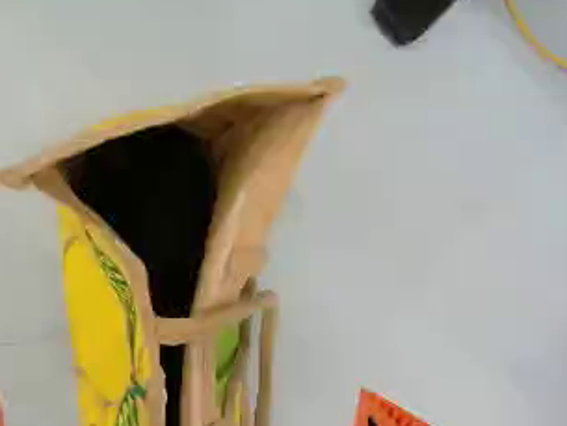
- Camera distance of the surface at (501, 15) (cm)?
= 66.0
- What depth does the camera see the surface at (41, 36) at (cm)?
= 50.9
- Is the surface at (469, 155) less than 100 cm from the camera? Answer yes or no.
= Yes.
- Checking: how far is the surface at (406, 224) from my camera right now (cm)?
= 63.3
